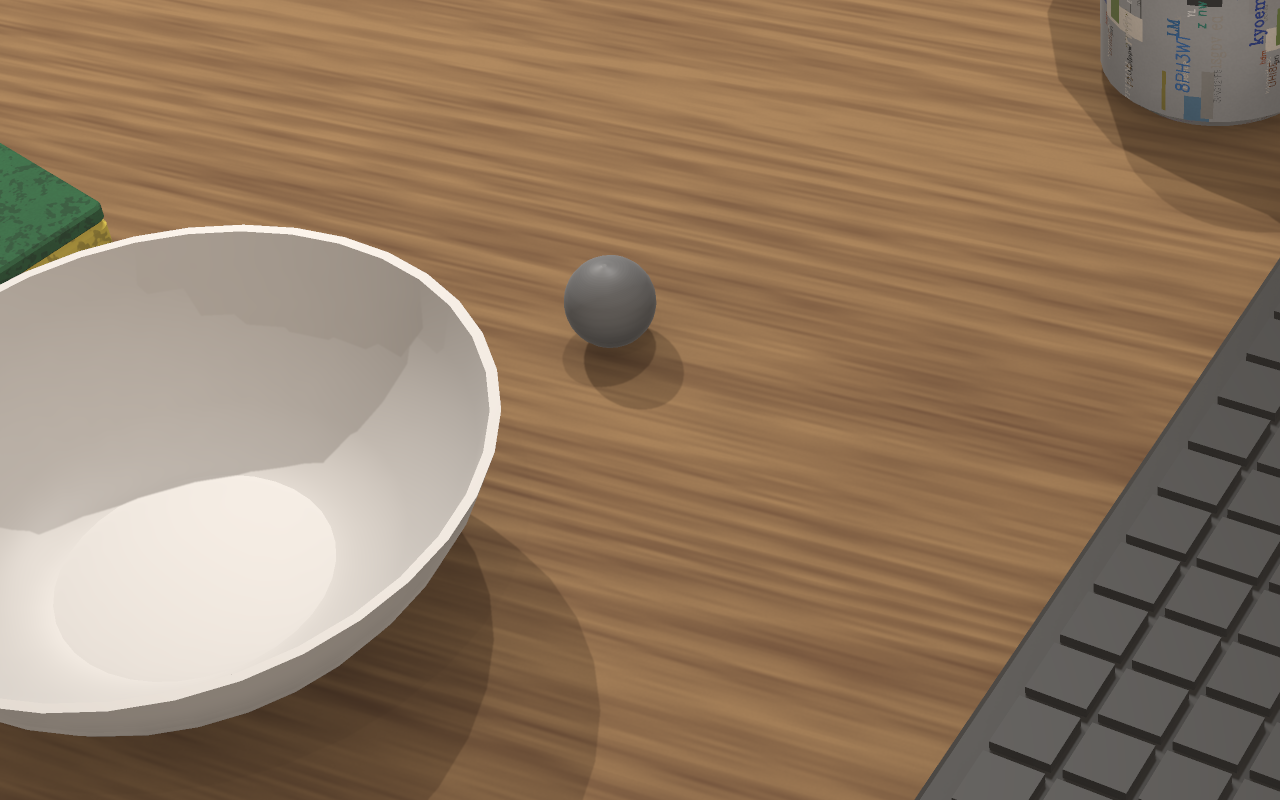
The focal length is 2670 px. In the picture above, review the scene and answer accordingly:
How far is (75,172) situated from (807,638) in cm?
32.7

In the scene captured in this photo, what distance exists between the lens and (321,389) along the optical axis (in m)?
0.751

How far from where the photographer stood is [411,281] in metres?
0.729

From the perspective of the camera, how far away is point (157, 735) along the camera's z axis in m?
0.684

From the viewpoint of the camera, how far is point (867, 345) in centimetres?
76.3

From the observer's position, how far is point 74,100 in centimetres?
90.5

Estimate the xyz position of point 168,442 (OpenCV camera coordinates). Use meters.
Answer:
(-0.134, 0.012, 0.757)

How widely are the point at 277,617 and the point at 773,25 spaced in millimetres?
294

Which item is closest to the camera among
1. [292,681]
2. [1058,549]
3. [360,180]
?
[292,681]

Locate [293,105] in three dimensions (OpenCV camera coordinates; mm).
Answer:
(-115, -98, 887)

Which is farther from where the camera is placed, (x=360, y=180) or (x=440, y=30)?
(x=440, y=30)

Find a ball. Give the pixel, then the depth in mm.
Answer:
(610, 301), 757 mm

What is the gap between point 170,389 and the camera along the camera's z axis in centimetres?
76.0

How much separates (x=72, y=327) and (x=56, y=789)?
0.144 meters

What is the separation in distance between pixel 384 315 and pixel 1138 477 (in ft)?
0.689

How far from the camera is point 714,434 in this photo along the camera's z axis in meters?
0.743

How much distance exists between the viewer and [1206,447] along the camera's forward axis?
0.693m

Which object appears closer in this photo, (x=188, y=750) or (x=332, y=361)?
(x=188, y=750)
